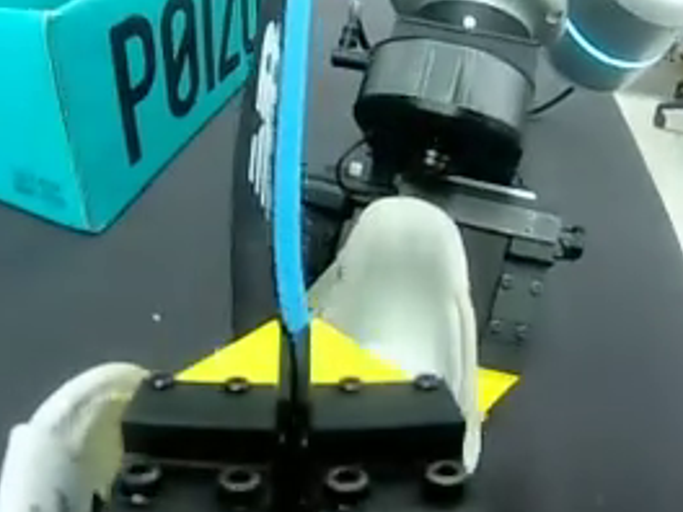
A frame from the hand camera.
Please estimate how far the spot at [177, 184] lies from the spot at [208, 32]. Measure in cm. 13.5
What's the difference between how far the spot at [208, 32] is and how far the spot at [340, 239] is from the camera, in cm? 14.6
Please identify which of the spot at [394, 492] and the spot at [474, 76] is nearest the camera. spot at [394, 492]
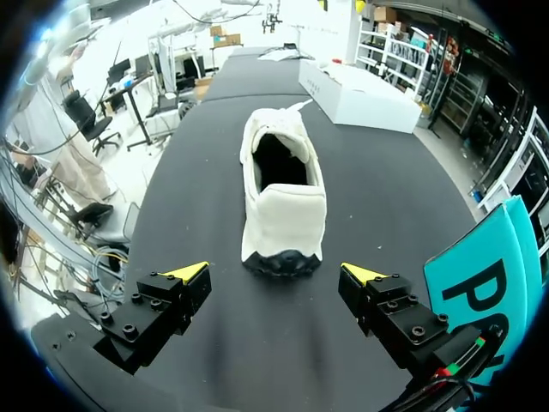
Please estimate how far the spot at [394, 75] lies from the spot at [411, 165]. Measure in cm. 442.3
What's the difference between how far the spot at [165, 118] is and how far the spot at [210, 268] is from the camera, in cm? 124.9
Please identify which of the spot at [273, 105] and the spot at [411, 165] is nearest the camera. spot at [411, 165]
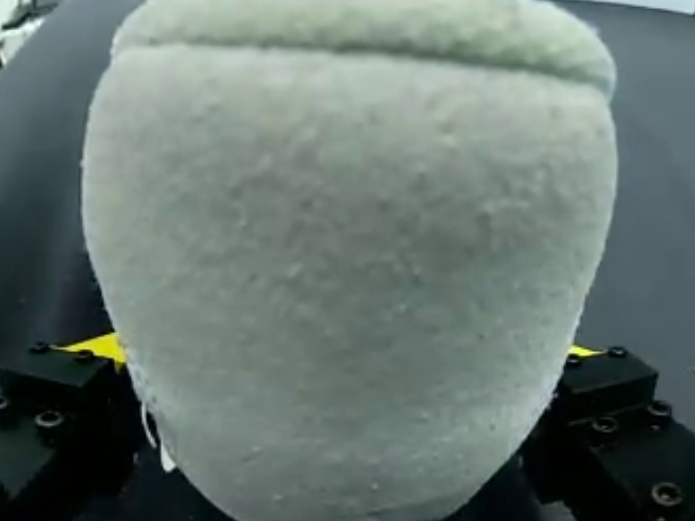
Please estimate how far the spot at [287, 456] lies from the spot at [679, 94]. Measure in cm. 31.7
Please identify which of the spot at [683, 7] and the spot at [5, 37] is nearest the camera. spot at [683, 7]
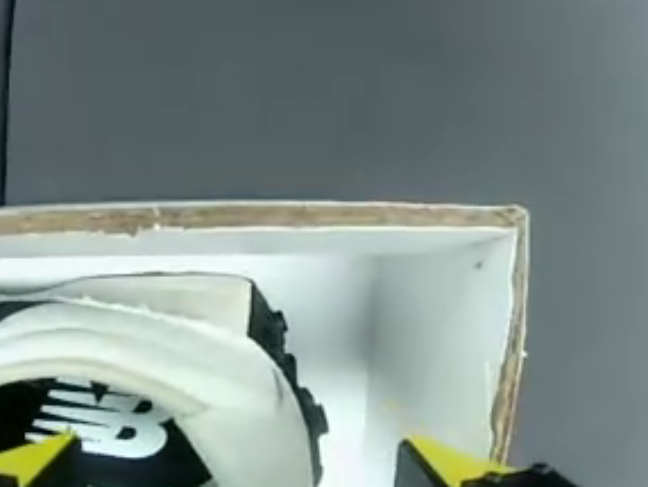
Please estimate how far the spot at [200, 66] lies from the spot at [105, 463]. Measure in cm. 16.2
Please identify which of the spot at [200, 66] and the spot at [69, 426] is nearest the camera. spot at [69, 426]
